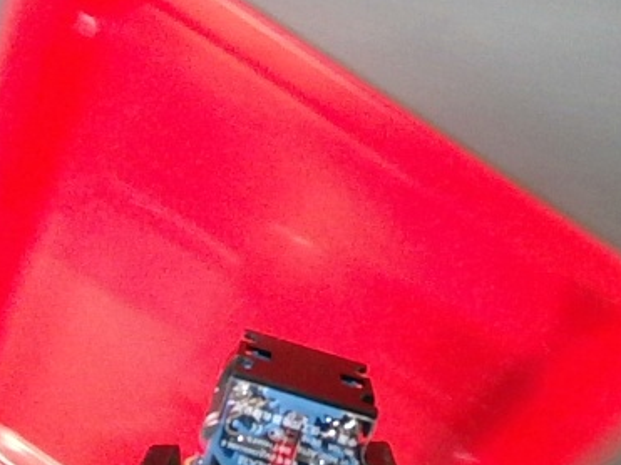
Where in the image can you see the red tray?
=> (106, 188)
